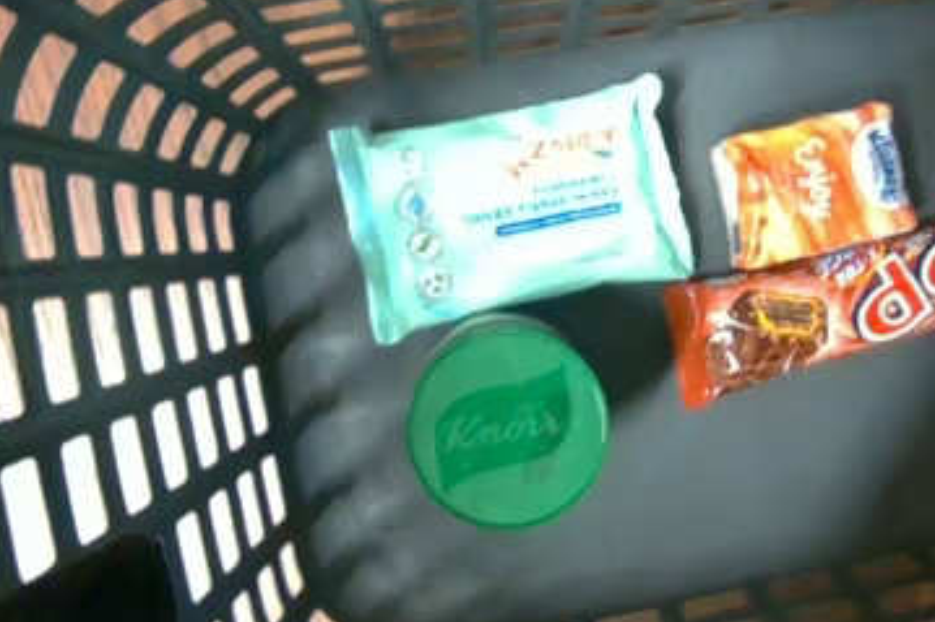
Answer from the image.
In a mirror-image copy of the picture, is the brown-orange snack bar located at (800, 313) farther left than the green lid?
yes
If the robot finishes with the green lid and moves on to the brown-orange snack bar, is its sideways motion in the image to the left or right?
right
